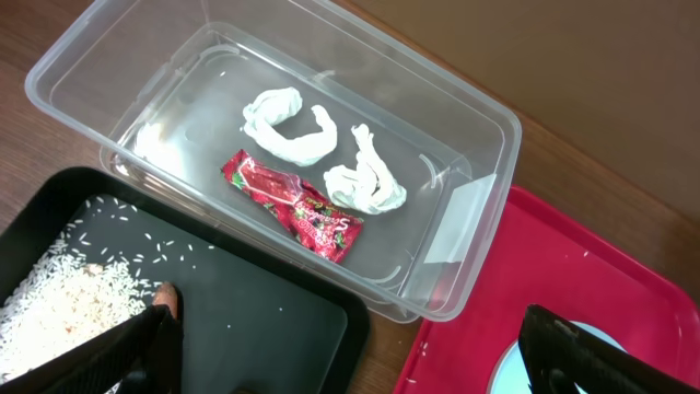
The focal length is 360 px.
(1) For alignment with the rice at (73, 299), is a left correction of the hand required?
Solution: yes
(2) How far is the fingertip position from the red wrapper at (324, 229)?
Solution: about 228 millimetres
(3) In gripper-forward terms, how far away is the rice at (73, 299) from the tips?
Solution: about 141 millimetres
